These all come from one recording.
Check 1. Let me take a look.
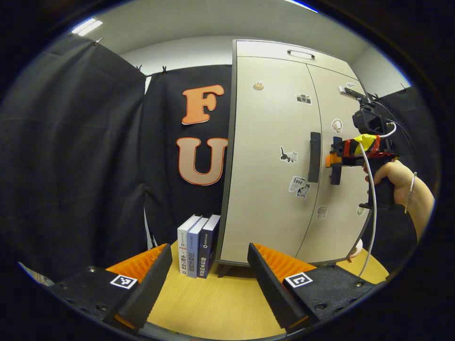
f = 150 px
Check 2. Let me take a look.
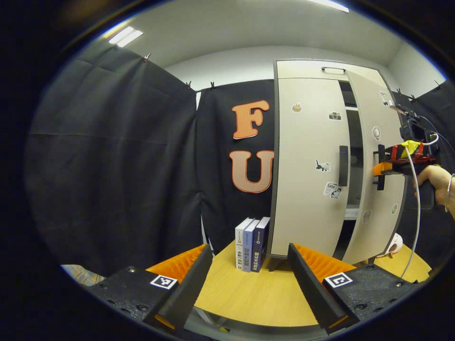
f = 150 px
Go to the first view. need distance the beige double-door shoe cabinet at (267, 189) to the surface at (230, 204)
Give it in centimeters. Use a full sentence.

Between the beige double-door shoe cabinet at (267, 189) and the surface at (230, 204), the distance is 11.7cm.

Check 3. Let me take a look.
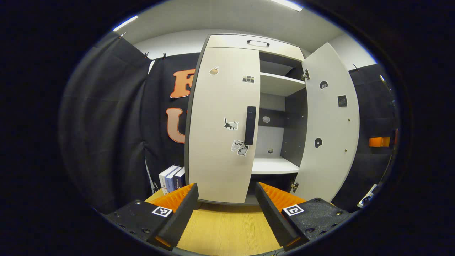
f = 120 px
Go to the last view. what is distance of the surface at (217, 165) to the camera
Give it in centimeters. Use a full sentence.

Looking through the camera, the surface at (217, 165) is about 42.8cm away.

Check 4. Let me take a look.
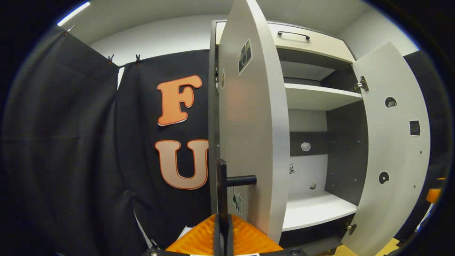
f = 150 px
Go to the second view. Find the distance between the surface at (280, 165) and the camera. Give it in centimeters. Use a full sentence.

In camera coordinates, the surface at (280, 165) has a depth of 50.5cm.

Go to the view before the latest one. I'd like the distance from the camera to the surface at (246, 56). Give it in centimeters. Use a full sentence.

The distance between the camera and the surface at (246, 56) comes out to 40.7cm.

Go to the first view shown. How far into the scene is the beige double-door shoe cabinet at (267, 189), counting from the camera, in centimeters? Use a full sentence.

In camera coordinates, the beige double-door shoe cabinet at (267, 189) has a depth of 41.5cm.

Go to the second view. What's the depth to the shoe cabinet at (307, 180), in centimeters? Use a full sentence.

Measured from the camera, the shoe cabinet at (307, 180) is 46.2cm away.

